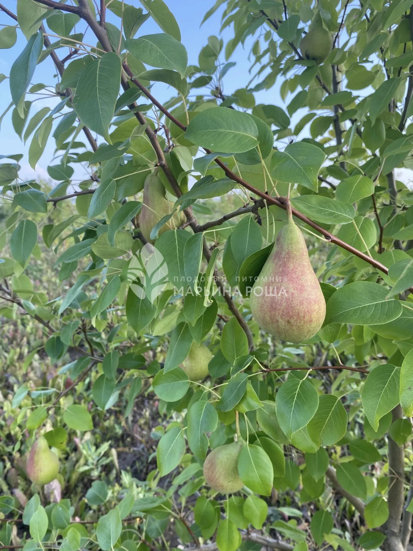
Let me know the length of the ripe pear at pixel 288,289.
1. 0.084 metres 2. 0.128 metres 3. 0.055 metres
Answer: 2
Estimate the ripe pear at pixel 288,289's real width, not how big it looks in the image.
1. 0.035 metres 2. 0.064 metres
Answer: 2
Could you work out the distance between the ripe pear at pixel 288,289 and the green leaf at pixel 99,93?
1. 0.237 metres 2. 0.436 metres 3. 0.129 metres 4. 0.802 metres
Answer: 1
